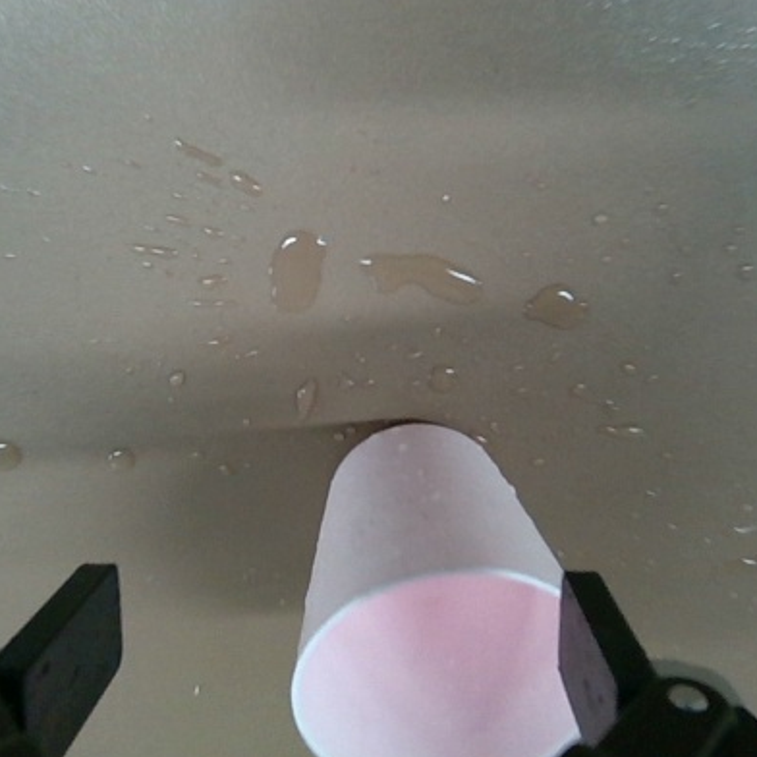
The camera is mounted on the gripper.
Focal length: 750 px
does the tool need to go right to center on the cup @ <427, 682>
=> Yes
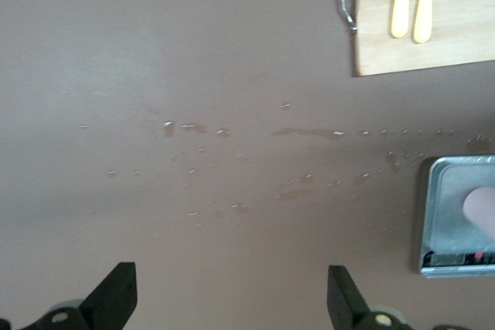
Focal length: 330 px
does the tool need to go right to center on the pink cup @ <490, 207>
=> Yes
